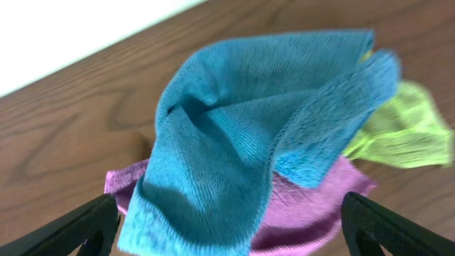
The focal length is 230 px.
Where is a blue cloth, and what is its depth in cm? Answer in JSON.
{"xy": [271, 99], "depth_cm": 16.9}
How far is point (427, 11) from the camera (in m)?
0.23
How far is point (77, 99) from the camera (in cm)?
27.9
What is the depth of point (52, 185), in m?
0.27
